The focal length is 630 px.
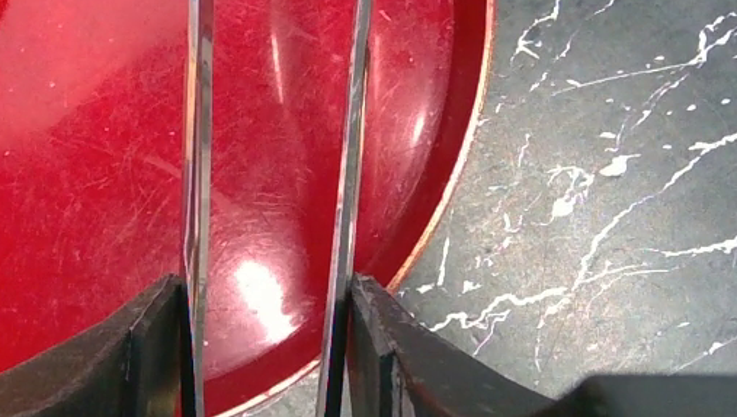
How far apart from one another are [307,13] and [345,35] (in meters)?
0.016

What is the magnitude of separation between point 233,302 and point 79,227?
0.067 m

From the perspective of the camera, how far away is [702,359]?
0.743 feet

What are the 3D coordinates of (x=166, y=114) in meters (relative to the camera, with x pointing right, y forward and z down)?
(-0.076, 0.229, -0.035)

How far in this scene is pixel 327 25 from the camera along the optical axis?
0.224 m

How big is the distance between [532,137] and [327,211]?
76 mm

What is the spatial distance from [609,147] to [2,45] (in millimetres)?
228

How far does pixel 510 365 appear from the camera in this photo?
230 mm

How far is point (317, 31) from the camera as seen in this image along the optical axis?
22.4cm

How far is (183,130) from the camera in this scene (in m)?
0.228

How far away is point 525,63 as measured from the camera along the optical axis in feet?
0.738

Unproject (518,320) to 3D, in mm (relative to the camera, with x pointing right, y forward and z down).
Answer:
(52, 229, 40)

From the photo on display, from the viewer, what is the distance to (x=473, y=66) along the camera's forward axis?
0.205 metres

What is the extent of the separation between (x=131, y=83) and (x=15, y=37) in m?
0.052

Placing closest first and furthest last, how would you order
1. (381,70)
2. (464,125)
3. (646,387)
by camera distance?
(646,387), (464,125), (381,70)

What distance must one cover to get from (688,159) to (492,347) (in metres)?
0.092

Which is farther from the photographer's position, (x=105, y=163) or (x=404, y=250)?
(x=105, y=163)

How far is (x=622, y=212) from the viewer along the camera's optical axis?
0.226 meters

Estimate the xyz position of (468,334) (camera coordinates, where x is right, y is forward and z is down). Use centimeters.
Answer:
(3.5, 23.0, 4.5)

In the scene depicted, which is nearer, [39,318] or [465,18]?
[465,18]

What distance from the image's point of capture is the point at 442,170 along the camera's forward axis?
0.684 feet

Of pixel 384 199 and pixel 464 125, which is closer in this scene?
pixel 464 125

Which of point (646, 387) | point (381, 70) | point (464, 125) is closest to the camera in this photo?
point (646, 387)
